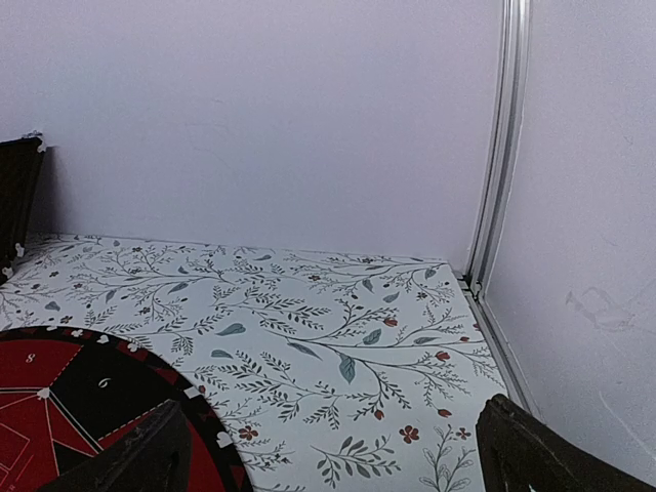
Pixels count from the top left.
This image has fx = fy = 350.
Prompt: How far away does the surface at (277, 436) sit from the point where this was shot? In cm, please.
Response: The camera is 24.1 cm from the surface at (277, 436).

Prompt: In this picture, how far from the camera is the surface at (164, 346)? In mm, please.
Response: It's 319 mm away.

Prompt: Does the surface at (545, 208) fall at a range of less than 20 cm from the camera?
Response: no

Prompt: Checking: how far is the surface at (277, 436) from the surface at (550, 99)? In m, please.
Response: About 0.444 m, straight-line.

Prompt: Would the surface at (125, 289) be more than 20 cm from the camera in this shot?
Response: yes

